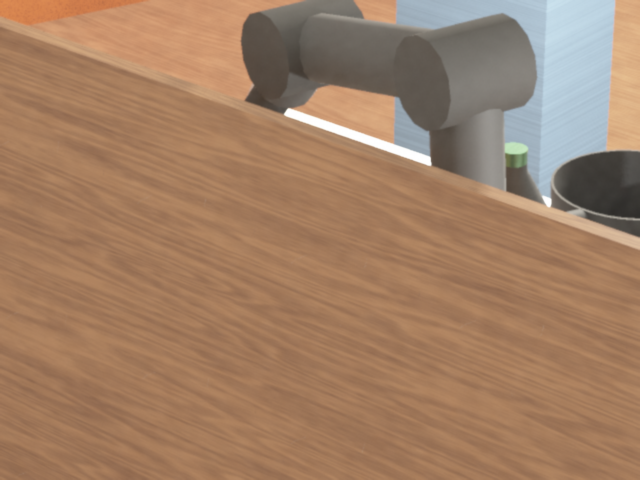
**Checking: how far is pixel 338,411 from my camera right now?**
2.67 metres

**When you look at this photo, can you tell me which of the two, pixel 36,157 or pixel 586,163, is positioned farther away from the camera that took it?**
Pixel 586,163

**Is pixel 555,177 nearer than 2 metres to the camera or not? Answer yes or no.**
No

**How far away from the viewer does pixel 103,420 sit?**
2.93 metres

**Depth to pixel 386,8, please.**
6.15 metres

**Please tell me the depth of pixel 245,201 as seen from the camera.**
2.65 metres

